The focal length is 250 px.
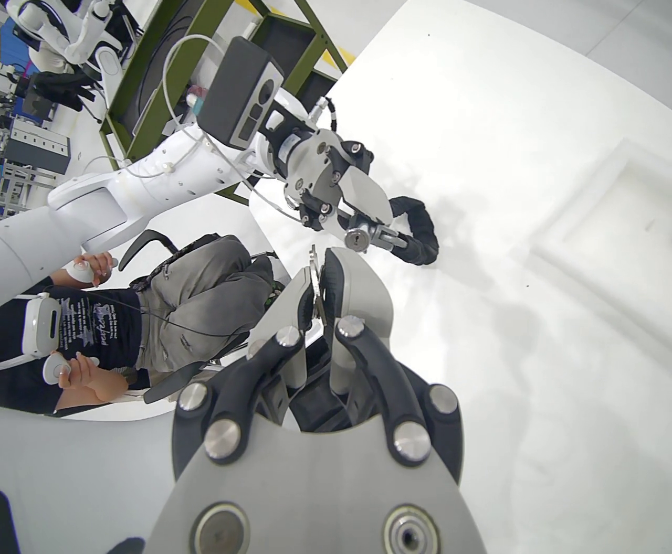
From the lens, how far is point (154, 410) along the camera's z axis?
1.65 m

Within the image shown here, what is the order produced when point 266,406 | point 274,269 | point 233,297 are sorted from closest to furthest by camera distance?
point 266,406 < point 233,297 < point 274,269

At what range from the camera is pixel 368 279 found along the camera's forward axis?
0.09 meters

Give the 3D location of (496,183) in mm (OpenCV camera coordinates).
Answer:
(260, -128, 362)

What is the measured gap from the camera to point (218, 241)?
0.86 m

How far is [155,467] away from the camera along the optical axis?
0.27 metres

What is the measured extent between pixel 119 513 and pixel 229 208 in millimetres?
1688

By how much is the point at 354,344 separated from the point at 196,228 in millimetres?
2038

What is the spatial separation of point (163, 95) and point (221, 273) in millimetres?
523

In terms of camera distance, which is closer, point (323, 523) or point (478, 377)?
point (323, 523)

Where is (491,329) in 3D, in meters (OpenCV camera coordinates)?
(0.243, 0.089, 0.351)

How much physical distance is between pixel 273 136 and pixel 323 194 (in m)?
0.09

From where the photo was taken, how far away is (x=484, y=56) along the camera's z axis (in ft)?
1.25

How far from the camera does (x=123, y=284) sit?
6.932 feet

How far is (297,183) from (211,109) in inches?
3.82

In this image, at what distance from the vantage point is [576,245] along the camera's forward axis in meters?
0.30

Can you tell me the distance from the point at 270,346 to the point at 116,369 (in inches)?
40.11

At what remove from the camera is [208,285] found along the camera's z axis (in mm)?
841

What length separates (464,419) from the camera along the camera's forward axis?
35.6 cm

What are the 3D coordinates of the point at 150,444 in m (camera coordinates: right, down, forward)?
(-0.209, 0.214, 0.290)

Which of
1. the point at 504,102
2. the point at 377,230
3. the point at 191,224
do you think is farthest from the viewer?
the point at 191,224

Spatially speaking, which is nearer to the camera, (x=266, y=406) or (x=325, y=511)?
(x=325, y=511)

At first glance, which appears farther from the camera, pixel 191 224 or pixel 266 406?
pixel 191 224
